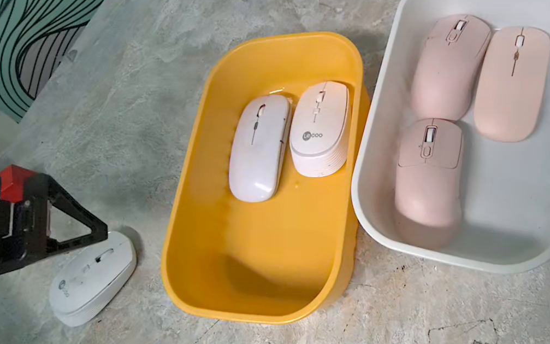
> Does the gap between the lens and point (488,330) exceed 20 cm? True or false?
True
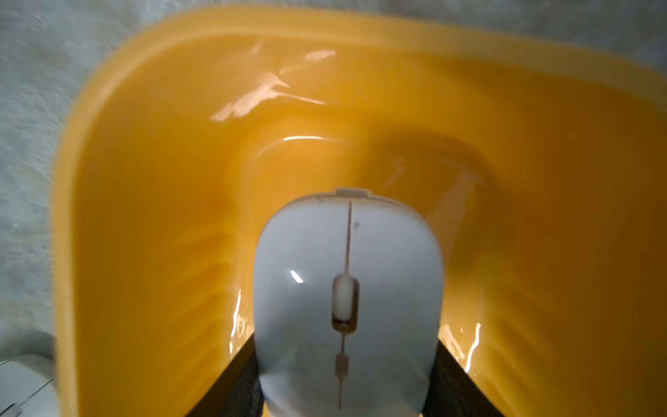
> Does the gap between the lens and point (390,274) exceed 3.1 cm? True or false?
True
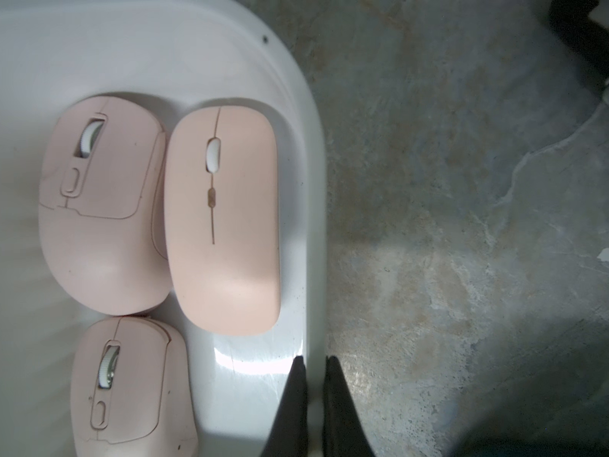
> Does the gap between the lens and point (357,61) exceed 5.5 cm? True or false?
True
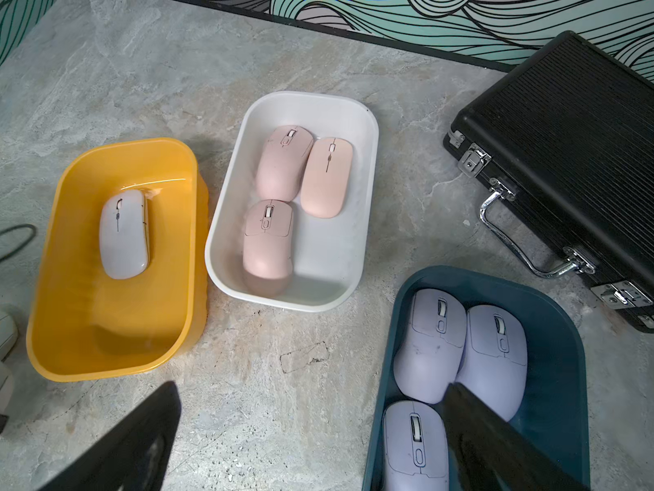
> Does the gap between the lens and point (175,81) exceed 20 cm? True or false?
True
